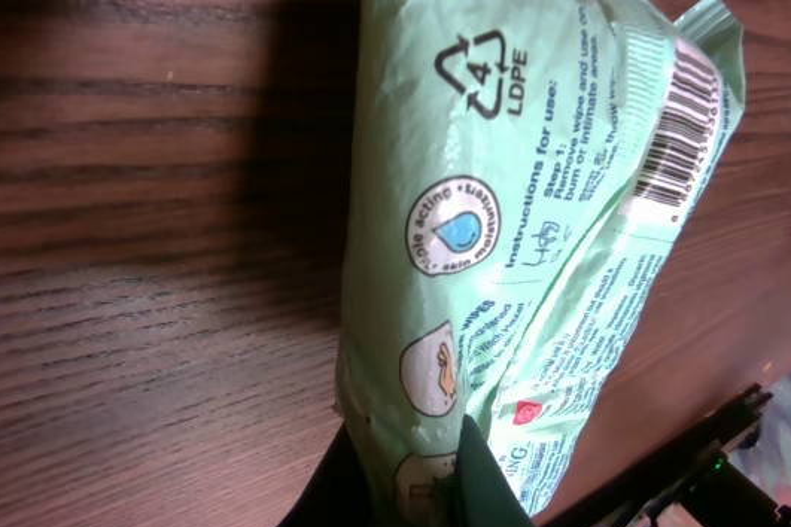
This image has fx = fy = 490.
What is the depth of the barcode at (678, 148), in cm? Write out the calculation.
True span ≈ 2.2 cm
Endpoints: (662, 204), (705, 60)
Span in the image = √((705 - 662)² + (204 - 60)²) = 150 px
Depth = focal length · true span / span in the image = 490 · 2.2 / 150 = 7.2 cm
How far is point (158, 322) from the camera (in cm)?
8.9
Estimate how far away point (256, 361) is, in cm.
10.9
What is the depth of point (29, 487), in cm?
9.6
